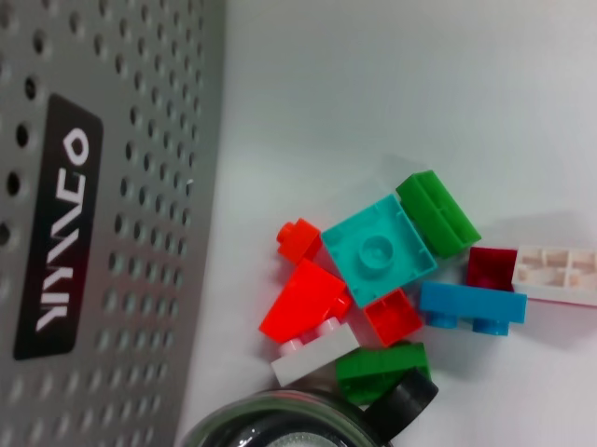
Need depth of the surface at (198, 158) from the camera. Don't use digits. Eight inches.
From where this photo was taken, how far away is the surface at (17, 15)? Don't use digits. Four inches.
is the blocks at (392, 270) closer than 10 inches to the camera Yes.
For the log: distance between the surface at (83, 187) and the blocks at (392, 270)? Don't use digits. Four inches.
